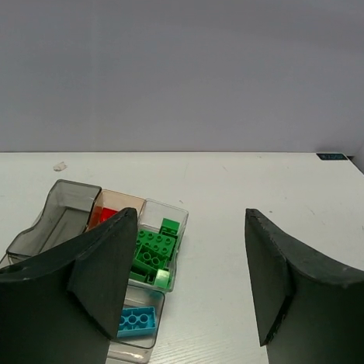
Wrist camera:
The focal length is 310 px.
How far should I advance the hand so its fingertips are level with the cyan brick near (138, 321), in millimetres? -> 34
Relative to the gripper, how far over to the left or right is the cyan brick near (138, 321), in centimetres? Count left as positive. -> 8.2
